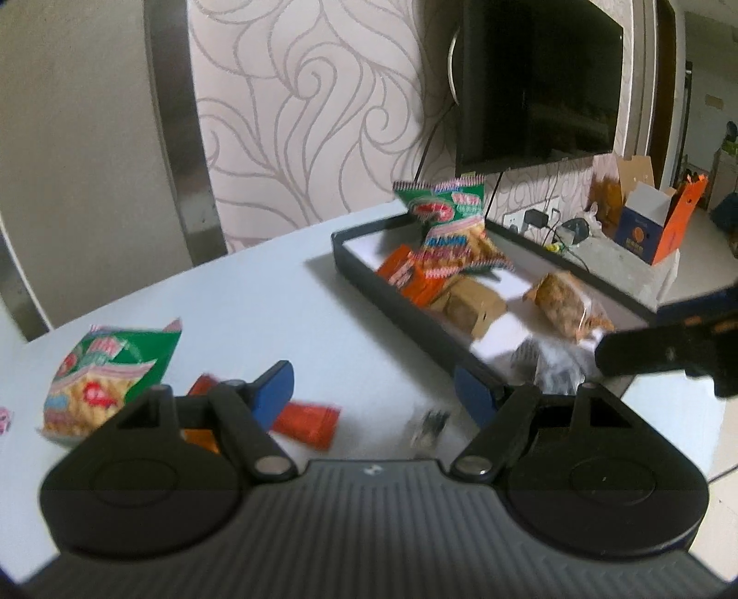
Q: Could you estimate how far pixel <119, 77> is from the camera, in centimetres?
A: 27.3
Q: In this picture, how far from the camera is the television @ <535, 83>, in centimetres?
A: 62.9
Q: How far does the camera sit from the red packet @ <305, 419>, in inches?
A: 8.1
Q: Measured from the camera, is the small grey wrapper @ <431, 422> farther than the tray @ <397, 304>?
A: No
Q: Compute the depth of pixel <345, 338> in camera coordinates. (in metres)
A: 0.284
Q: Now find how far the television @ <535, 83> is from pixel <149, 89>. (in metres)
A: 0.760
